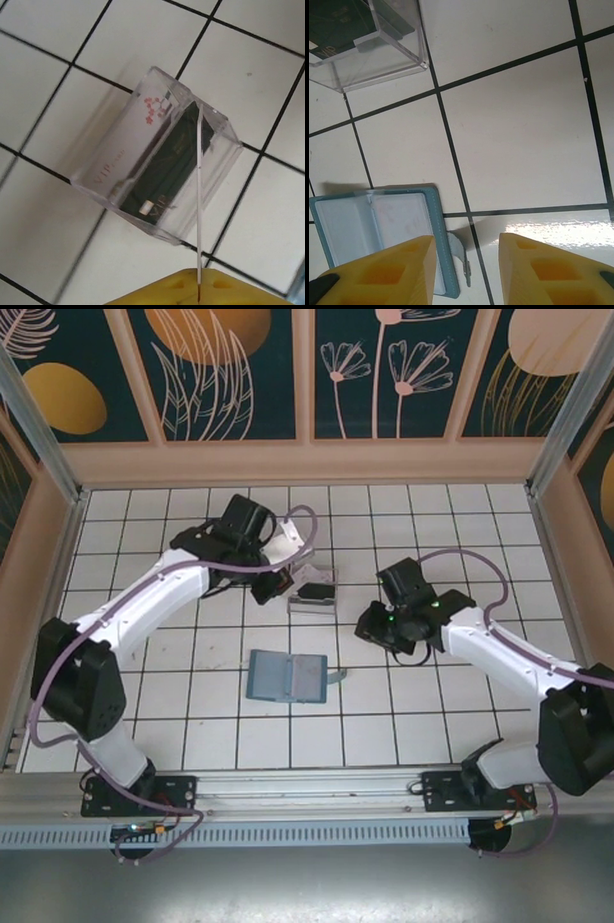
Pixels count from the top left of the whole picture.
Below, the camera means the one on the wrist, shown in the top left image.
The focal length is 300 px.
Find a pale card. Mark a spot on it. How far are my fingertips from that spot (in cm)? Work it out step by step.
Where the fingertips would meet: pixel (196, 285), depth ≈ 9.4 cm
Pale card: pixel (129, 135), depth ≈ 21.6 cm
Ahead = object depth - fingertip depth = 21.6 - 9.4 = 12.2 cm
Right of the fingertips ≈ -4.7 cm
Down from the fingertips ≈ -6.3 cm
Total distance = √(ahead² + right² + down²) = √(12.2² + (-4.7)² + (-6.3)²) = 14.5 cm
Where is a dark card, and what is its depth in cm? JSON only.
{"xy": [169, 170], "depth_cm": 23.1}
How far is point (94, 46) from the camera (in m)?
0.290
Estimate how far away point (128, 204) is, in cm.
21.3
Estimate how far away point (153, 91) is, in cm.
21.6
